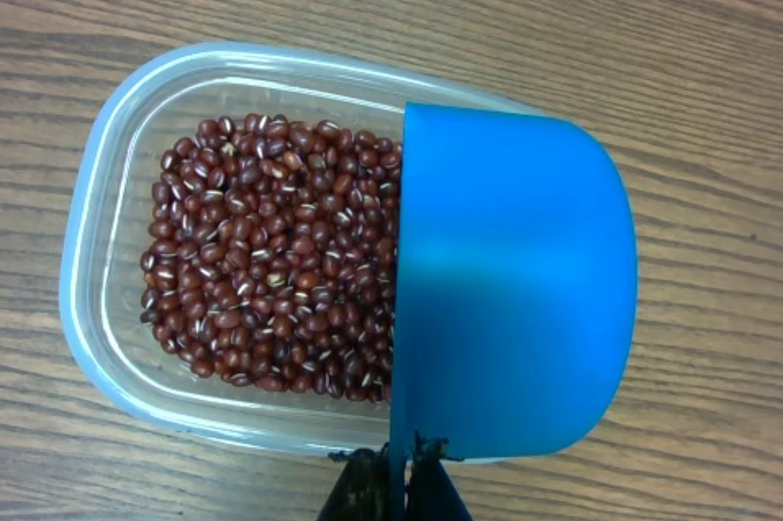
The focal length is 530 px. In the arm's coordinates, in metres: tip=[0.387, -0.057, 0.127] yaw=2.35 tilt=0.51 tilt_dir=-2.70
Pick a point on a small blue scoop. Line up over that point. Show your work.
Small blue scoop: at (520, 376)
Spot straight below the gripper: (363, 399)
Error right in the picture ≈ 0.021 m
Error up in the picture ≈ 0.017 m
Picture right, in the arm's axes = (cos(yaw), sin(yaw)) = (cos(2.35), sin(2.35)) = (-0.703, 0.711)
Picture up, in the arm's axes = (-sin(yaw), cos(yaw)) = (-0.711, -0.703)
Move = error right × picture right + error up × picture up = 0.021 × (-0.703, 0.711) + 0.017 × (-0.711, -0.703) = (-0.027, 0.003) m
Target = tip + move = (0.387, -0.057) + (-0.027, 0.003) = (0.360, -0.054) m
Distance to move = √((-0.027)² + 0.003²) = 0.027 m
Already lined up (within 0.02 m)? 0.027 ≥ 0.02, so no
